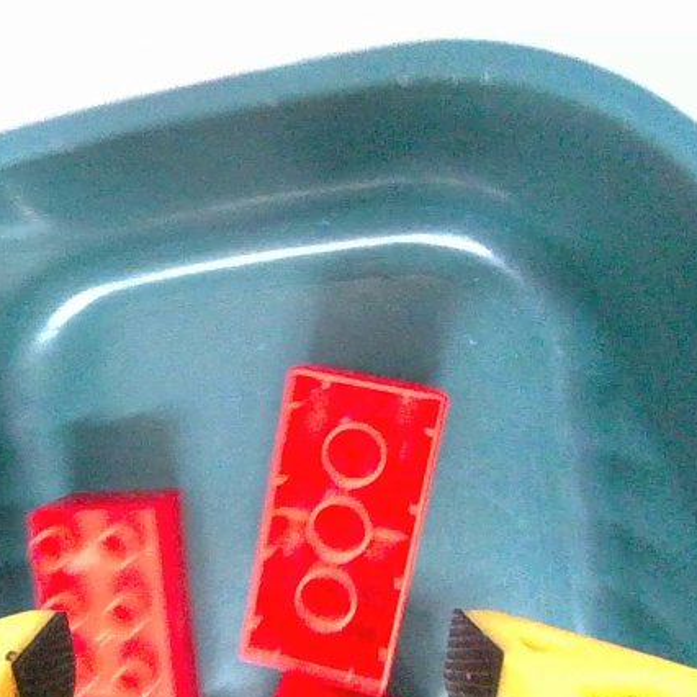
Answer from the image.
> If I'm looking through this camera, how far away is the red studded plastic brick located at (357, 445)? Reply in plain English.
131 mm, roughly.
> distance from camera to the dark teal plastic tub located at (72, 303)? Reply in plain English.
It's roughly 160 mm from the lens.
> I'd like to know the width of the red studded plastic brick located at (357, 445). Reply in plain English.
About 32 mm across.
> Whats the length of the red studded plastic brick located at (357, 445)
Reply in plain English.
Maybe 64 mm.
